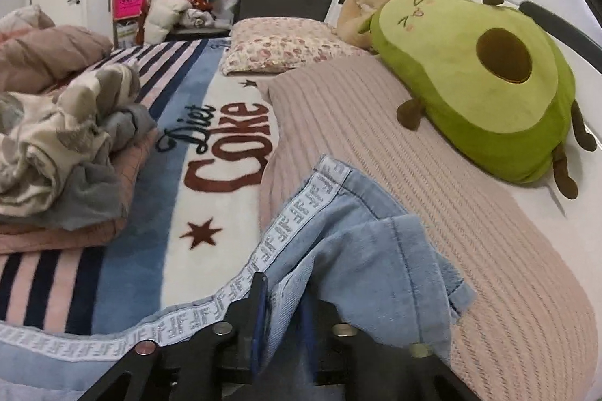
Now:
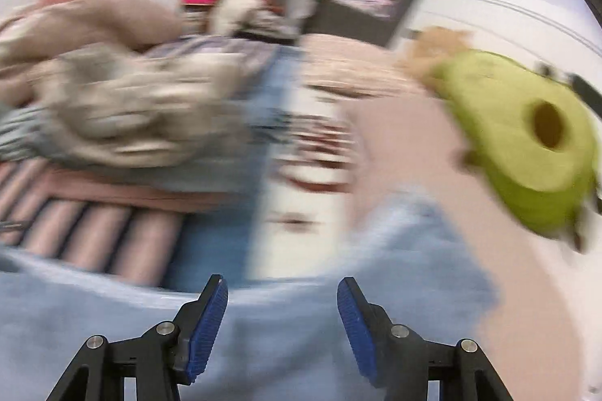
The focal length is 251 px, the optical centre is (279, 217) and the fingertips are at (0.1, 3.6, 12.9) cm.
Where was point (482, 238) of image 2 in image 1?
[447, 202]
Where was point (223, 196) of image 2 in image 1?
[115, 223]
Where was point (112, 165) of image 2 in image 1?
[16, 216]
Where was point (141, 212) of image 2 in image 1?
[57, 254]
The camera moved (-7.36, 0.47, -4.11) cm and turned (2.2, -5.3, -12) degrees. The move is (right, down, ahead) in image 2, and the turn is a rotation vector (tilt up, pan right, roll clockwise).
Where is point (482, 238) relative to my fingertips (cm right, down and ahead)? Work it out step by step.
In image 1: (447, 202)
Lens distortion: too large to triangulate
Estimated depth: about 21.3 cm
Right of the camera: about 22.8 cm
Down from the camera: about 2.3 cm
Offset = (right, down, depth) - fingertips = (22.8, 2.3, 21.3) - (0.1, 3.6, 12.9) = (22.7, -1.3, 8.4) cm
Is that point where the fingertips would close? no
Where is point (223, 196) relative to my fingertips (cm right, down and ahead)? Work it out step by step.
In image 1: (115, 223)
Lens distortion: too large to triangulate
Estimated depth: about 26.9 cm
Right of the camera: about -6.2 cm
Down from the camera: about -2.4 cm
Offset = (right, down, depth) - fingertips = (-6.2, -2.4, 26.9) - (0.1, 3.6, 12.9) = (-6.3, -6.0, 14.0) cm
Is that point where the fingertips would close? no
